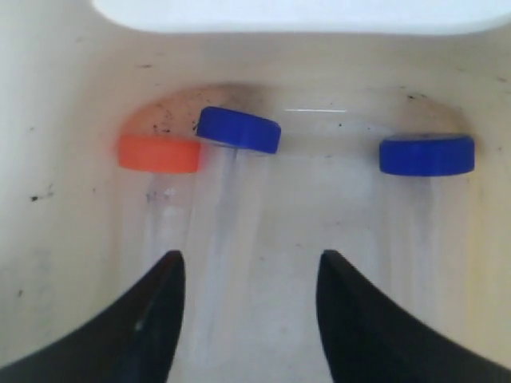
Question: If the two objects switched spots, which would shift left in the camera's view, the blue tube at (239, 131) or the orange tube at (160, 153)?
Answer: The blue tube.

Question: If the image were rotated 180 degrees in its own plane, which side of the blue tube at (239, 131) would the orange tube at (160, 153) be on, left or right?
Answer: Right.

